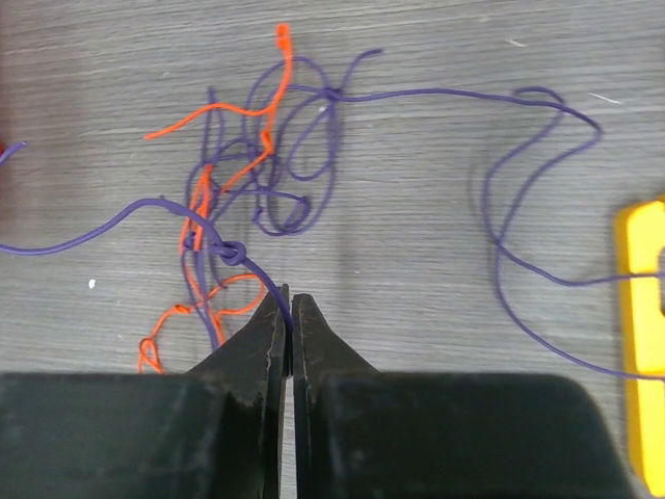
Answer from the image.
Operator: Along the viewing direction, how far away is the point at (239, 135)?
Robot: 0.243m
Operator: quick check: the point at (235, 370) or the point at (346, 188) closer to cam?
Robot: The point at (235, 370)
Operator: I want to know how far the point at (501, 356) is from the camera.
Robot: 0.230m
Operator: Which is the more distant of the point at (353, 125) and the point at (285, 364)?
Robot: The point at (353, 125)
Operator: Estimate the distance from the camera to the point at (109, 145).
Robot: 0.256m
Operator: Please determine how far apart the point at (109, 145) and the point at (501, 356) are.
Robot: 0.246m
